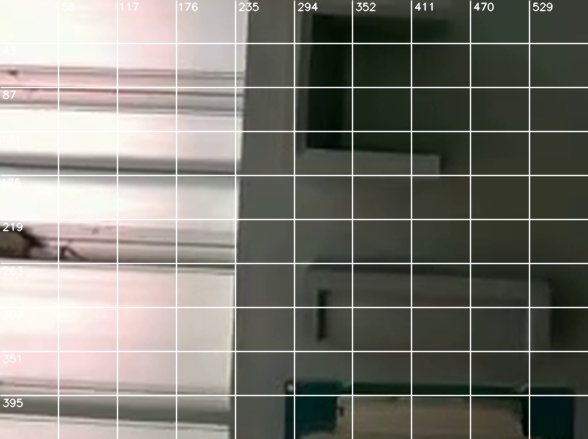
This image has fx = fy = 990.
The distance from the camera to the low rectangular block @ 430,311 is 228mm.
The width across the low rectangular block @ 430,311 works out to 18mm.
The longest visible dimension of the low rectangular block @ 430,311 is 55mm.
